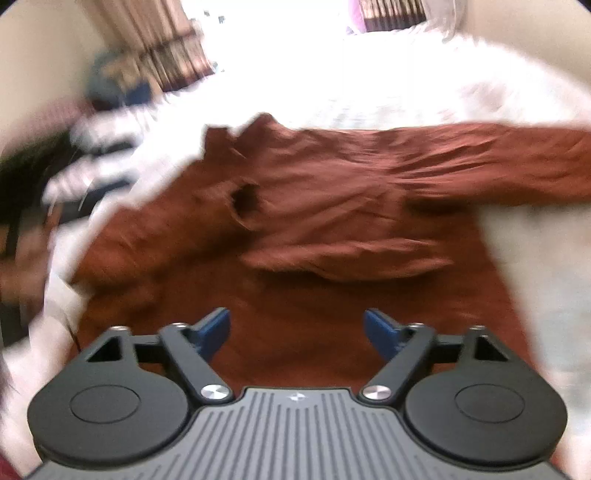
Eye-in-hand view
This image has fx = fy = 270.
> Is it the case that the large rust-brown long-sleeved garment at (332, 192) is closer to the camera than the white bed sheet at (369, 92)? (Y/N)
Y.
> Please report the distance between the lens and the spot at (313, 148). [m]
0.466 meters.
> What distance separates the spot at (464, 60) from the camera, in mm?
636 millimeters.
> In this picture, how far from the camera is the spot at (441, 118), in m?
0.423 meters.
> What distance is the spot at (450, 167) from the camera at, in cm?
31.9 centimeters.
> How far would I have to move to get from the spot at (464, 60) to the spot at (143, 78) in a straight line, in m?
1.928 meters.
